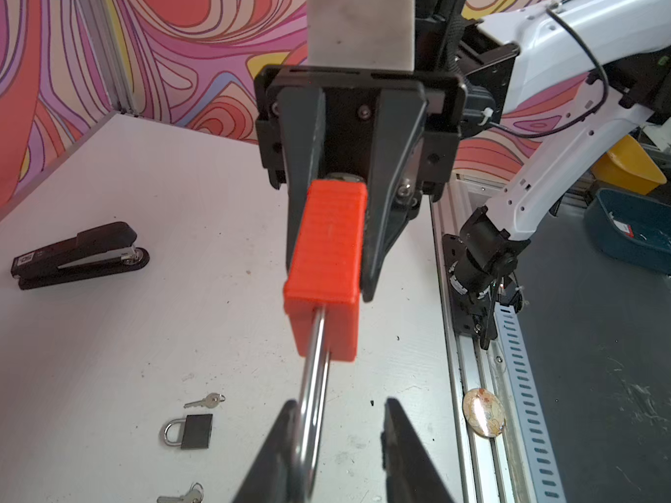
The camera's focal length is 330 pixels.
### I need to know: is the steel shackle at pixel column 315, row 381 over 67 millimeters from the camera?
Yes

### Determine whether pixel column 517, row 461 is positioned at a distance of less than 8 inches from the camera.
No

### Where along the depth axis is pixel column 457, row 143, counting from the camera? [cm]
I'd say 15.9 centimeters.

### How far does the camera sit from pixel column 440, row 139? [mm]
Roughly 159 millimeters from the viewpoint.

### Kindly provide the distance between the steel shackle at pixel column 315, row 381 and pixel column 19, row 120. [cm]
Estimated: 73.6 centimeters.

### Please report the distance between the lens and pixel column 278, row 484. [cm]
Looks like 6.9 centimeters.

